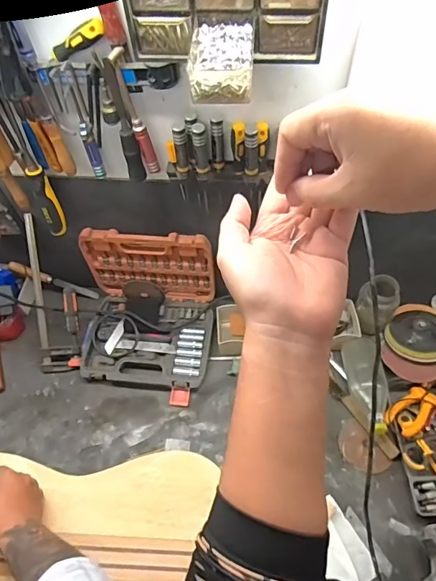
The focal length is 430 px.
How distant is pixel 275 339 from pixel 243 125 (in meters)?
0.361

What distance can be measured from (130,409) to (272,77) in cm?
61.7

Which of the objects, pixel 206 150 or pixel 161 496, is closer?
pixel 206 150

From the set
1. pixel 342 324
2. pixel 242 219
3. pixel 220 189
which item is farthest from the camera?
pixel 342 324

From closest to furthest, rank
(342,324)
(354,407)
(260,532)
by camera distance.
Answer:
(260,532), (354,407), (342,324)

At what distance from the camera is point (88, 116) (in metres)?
0.579

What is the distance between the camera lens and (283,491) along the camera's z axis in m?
0.297

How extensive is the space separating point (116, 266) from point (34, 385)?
0.956ft

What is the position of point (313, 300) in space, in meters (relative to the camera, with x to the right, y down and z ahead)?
(0.072, 0.008, 0.321)

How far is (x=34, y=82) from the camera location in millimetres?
541

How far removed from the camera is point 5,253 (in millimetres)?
940

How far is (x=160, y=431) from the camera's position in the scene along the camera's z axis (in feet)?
2.614

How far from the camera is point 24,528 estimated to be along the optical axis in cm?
53.4

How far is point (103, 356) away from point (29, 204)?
0.321m

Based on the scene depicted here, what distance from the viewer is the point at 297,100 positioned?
55.2 centimetres

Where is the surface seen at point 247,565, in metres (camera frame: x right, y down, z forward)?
(0.019, 0.183, 0.285)

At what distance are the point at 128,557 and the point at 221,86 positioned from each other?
0.649 m

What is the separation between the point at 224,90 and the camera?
0.370 meters

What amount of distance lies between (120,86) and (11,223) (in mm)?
404

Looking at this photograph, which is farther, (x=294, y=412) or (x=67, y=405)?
(x=67, y=405)

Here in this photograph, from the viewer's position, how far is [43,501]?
2.168 ft

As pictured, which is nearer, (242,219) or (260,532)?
(260,532)

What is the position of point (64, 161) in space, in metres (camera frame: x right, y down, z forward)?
(-0.227, -0.190, 0.633)
